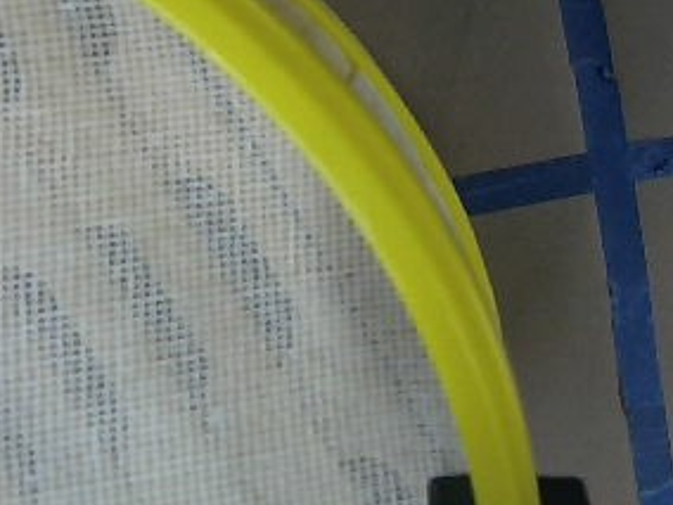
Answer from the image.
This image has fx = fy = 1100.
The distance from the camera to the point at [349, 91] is 5.1 inches.
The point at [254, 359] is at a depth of 6.6 inches.
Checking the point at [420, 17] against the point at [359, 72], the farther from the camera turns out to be the point at [420, 17].
